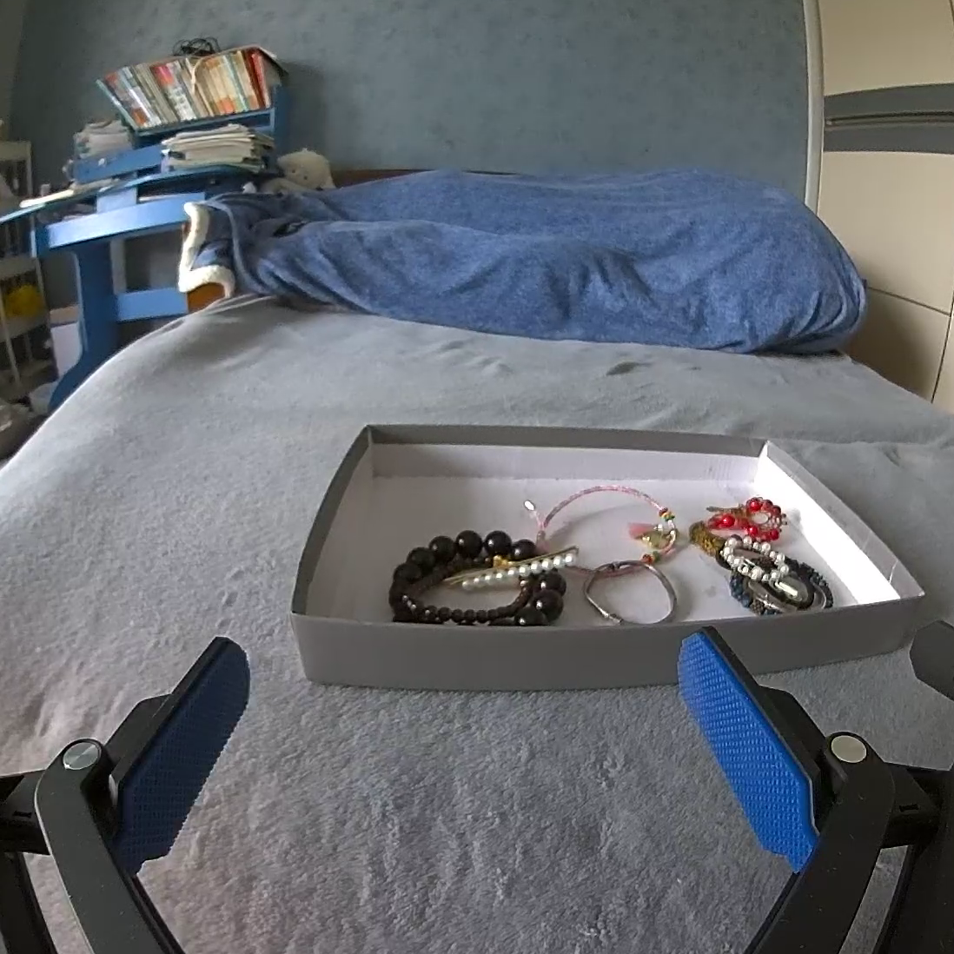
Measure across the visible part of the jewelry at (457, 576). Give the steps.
Real size ~ 7.9 cm
Endpoints: (392, 575), (563, 580)
Apparent size = sqrt((563 - 392)**2 + (580 - 575)**2) = 171 px
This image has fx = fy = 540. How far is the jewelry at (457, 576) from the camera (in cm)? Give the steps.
Depth = focal length * real size / apparent size = 540 * 7.9 / 171 = 24.9 cm
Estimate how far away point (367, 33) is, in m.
1.243
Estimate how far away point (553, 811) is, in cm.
14.9
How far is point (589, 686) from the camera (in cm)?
19.5
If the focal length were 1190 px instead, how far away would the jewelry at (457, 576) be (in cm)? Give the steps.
Depth = focal length * real size / apparent size = 1190 * 7.9 / 171 = 55.0 cm
